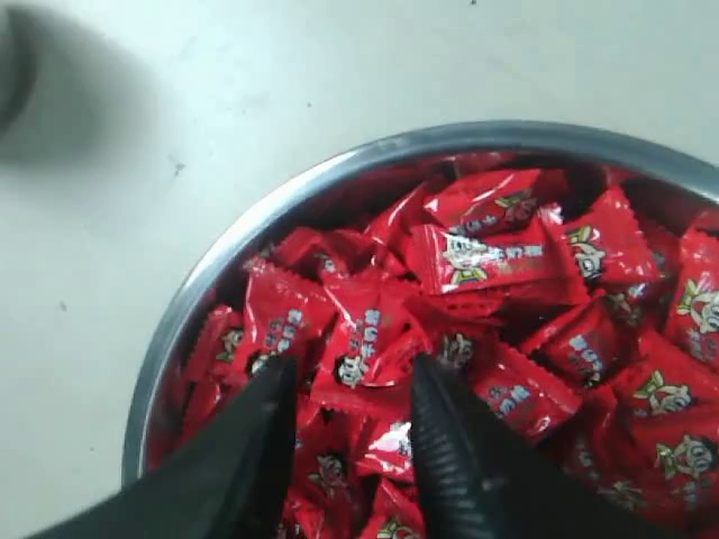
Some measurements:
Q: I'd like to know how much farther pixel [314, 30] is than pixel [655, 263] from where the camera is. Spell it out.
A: two inches
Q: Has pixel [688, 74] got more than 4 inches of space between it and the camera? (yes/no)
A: yes
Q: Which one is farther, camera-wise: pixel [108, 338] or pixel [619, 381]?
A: pixel [108, 338]
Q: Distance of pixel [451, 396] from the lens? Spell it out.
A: four inches
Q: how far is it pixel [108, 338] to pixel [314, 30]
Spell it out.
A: six inches
